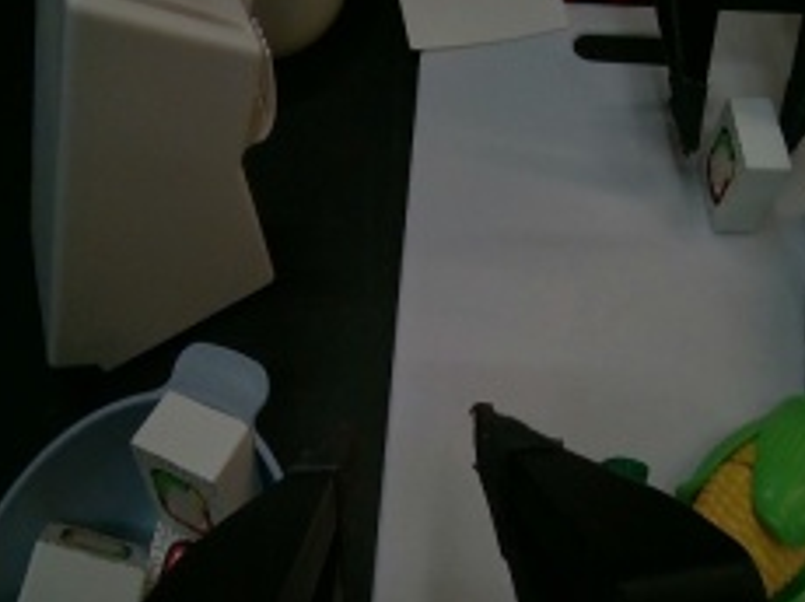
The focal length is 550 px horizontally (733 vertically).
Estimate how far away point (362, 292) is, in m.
0.285
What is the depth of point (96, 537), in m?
0.202
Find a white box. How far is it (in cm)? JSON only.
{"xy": [197, 460], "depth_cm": 18.5}
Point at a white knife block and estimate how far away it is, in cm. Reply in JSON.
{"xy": [155, 82], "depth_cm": 19.6}
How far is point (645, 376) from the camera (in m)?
0.263
